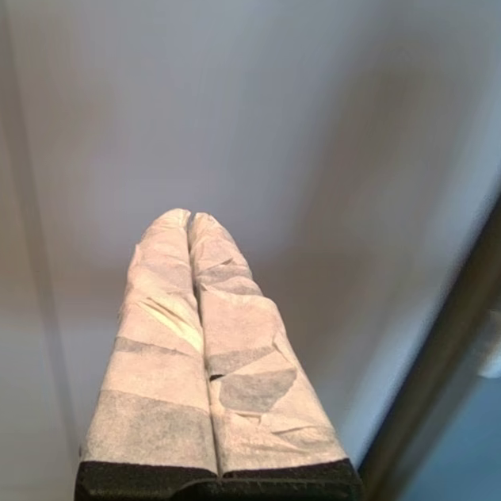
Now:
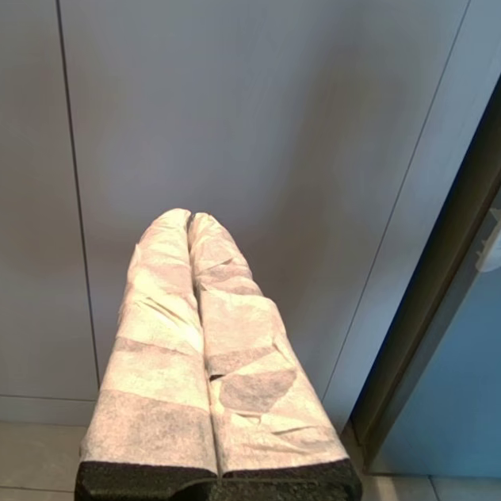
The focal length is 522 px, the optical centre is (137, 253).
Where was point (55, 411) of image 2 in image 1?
[34, 492]
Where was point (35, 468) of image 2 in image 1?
out of view
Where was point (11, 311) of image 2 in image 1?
out of view
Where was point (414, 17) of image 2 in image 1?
[413, 128]
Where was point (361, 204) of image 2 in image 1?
[356, 302]
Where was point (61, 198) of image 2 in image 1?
[29, 305]
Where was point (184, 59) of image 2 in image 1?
[159, 172]
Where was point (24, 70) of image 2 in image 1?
out of view
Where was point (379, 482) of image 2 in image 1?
out of view
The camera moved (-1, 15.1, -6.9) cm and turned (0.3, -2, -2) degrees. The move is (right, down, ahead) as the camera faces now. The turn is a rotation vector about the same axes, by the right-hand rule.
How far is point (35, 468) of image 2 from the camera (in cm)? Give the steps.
In image 1: out of view, so can't triangulate
Estimated depth: about 113.3 cm
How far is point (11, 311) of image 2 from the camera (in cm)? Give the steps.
In image 1: out of view, so can't triangulate
Estimated depth: about 95.8 cm
